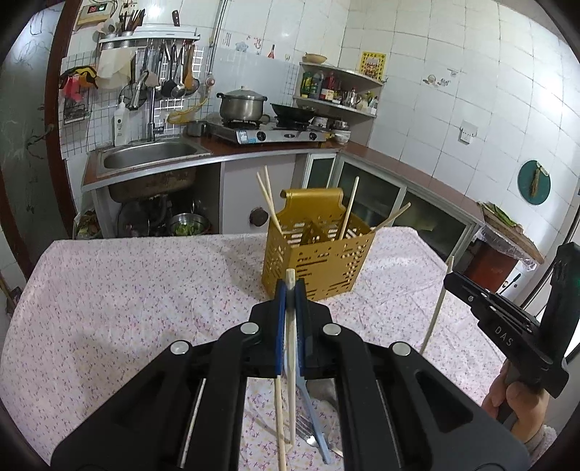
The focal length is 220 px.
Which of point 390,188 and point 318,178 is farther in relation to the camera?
point 318,178

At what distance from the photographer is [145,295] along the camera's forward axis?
0.296 m

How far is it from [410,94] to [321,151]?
3.413 feet

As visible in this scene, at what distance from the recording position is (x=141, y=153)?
908mm

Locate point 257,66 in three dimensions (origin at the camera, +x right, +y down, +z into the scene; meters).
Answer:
(-0.233, -1.205, 1.305)

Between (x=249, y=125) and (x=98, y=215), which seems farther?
(x=249, y=125)

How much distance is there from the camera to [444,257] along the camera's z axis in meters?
1.196

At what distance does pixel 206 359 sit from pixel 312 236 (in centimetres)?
30.8

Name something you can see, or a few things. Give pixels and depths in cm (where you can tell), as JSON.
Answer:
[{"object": "gold perforated utensil holder", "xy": [319, 253], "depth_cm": 30.0}, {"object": "steel sink", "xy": [152, 159]}, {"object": "pale chopstick", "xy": [290, 362]}, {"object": "pot", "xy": [243, 105], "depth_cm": 103.8}, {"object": "flowered tablecloth", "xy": [127, 290], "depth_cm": 29.5}, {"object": "blue-handled utensil", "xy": [315, 416], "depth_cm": 20.4}]

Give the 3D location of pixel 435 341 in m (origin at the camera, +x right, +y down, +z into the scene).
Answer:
(0.268, 0.204, 0.310)

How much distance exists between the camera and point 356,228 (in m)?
0.369

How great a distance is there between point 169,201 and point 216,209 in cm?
44.5

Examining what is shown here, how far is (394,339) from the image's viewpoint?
0.315 meters

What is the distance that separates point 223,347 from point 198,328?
25.7 cm

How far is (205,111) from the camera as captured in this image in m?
1.252

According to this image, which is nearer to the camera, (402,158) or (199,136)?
(199,136)

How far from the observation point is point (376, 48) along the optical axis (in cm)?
144.3

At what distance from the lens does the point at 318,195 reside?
0.344 metres
